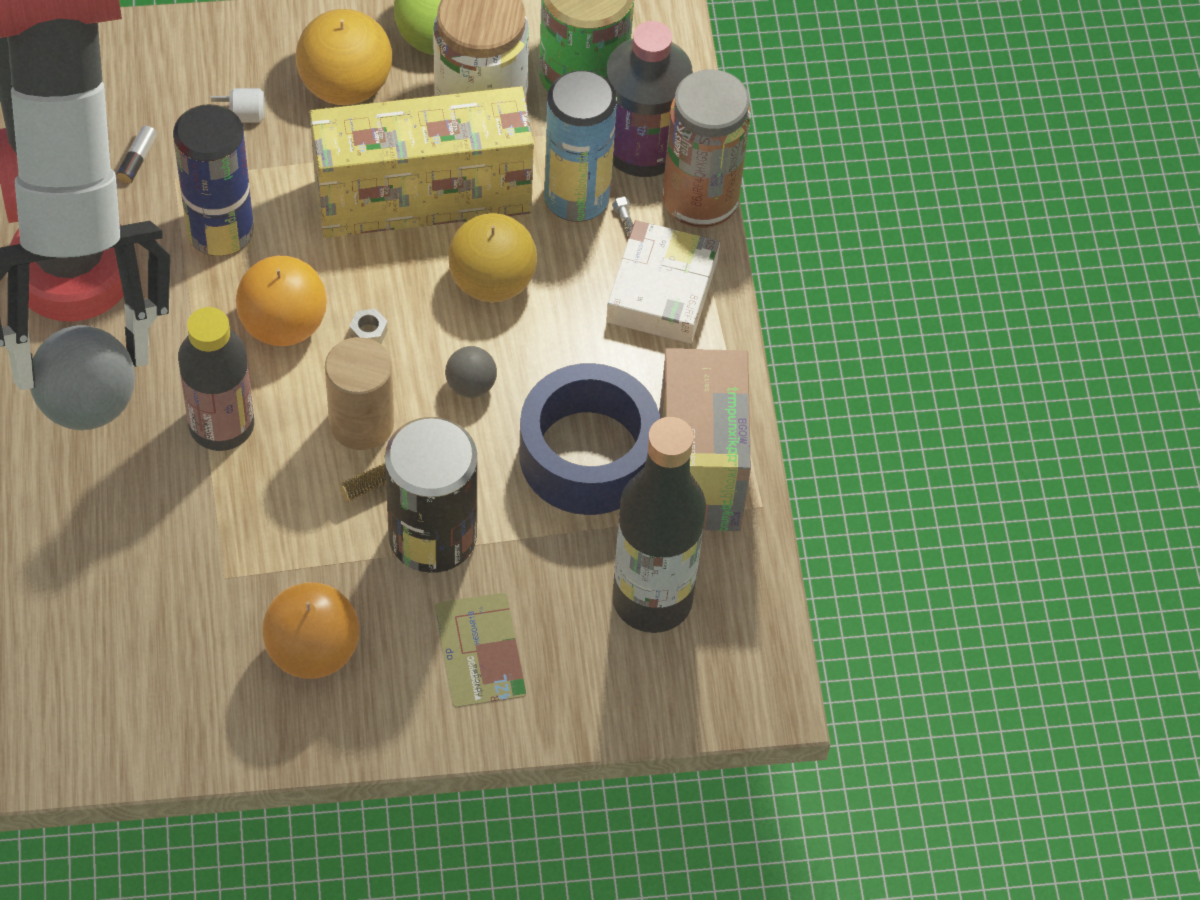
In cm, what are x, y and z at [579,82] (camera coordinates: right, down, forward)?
(-1.6, -28.1, 226.3)

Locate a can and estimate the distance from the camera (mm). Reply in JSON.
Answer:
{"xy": [579, 145], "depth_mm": 2268}

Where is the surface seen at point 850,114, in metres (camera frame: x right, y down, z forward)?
(0.281, -0.376, 3.319)

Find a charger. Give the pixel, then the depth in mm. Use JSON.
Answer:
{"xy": [245, 103], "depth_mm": 2376}

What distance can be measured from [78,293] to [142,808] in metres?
0.417

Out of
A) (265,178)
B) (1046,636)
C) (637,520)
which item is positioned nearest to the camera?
(637,520)

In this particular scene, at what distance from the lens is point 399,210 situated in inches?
91.61

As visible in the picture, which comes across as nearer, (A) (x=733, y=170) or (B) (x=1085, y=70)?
(A) (x=733, y=170)

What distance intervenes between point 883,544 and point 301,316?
3.170 feet

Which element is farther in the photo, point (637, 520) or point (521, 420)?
point (521, 420)

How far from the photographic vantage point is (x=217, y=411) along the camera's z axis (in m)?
2.190

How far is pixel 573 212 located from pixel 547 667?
15.55 inches

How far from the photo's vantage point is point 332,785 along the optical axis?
210.3 cm

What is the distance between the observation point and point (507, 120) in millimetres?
2292

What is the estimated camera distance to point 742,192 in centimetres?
325.8

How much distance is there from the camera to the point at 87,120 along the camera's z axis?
1.791 metres

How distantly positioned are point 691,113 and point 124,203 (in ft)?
1.519

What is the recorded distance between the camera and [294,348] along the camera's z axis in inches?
90.09

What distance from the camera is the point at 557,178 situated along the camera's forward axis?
2.315m
